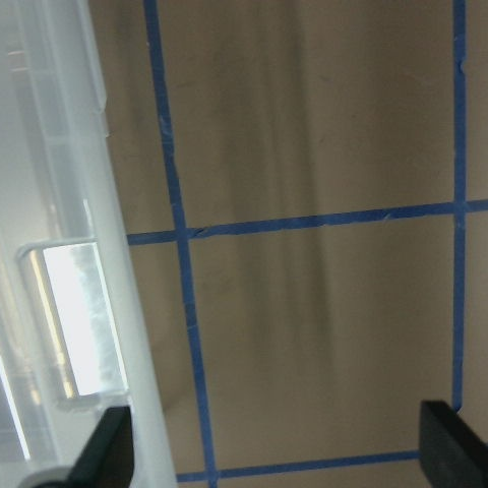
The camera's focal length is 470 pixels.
Calculate the gripper-frame translation, excluding approach, that aligns the gripper with the blue tape grid at (458, 207). [centimetres]
=> right 17.4 cm, up 6.7 cm
The blue tape grid at (458, 207): how far in front of the fingers, along the direction the hand points? [centimetres]
=> 24.5 cm
